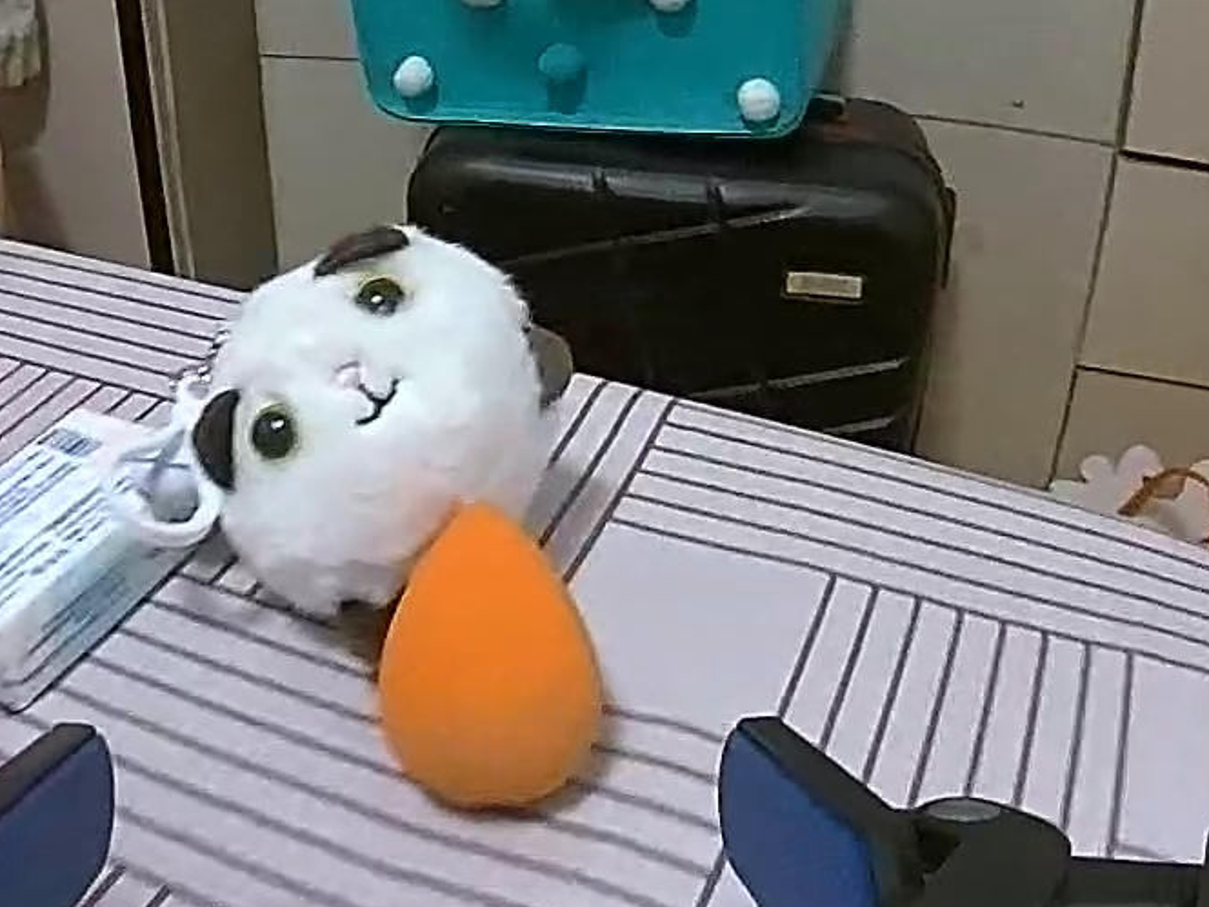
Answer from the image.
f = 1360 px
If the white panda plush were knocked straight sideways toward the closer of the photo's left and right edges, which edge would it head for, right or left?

left

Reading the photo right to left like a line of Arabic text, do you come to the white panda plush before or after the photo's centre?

after

